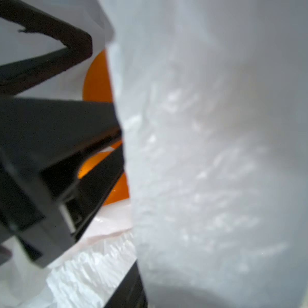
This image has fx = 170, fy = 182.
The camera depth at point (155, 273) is 0.066 meters.
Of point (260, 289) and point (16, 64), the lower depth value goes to point (260, 289).
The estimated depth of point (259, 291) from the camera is 0.070 meters.
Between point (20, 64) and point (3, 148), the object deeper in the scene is point (20, 64).
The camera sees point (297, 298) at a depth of 0.110 meters.
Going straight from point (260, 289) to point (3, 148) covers 0.109 meters.
